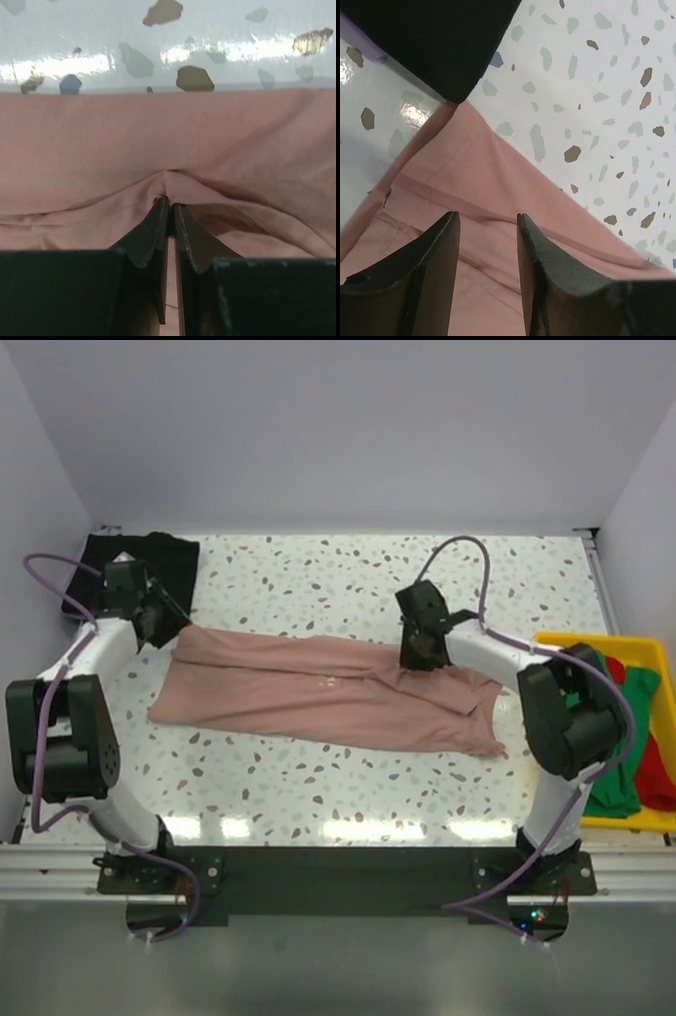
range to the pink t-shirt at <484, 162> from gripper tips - 0.08 m
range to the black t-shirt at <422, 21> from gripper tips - 0.11 m
